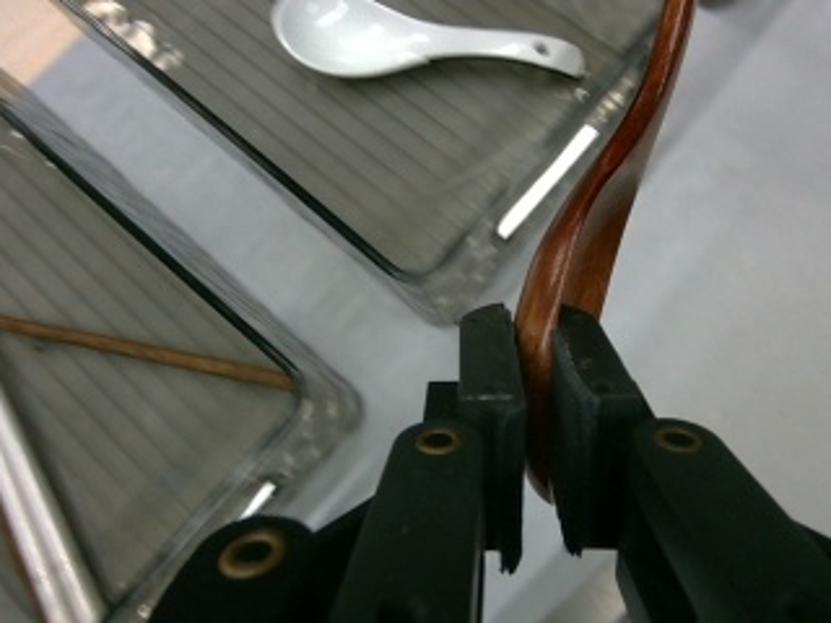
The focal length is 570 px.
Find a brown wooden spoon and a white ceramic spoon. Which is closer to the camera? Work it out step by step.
Brown wooden spoon: at (603, 195), depth ≈ 9.8 cm
White ceramic spoon: at (414, 42), depth ≈ 24.7 cm
Compare the depths: 9.8 < 24.7
Closer to the camera: brown wooden spoon
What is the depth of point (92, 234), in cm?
25.3
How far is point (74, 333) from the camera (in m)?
0.24
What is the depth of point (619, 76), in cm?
25.3
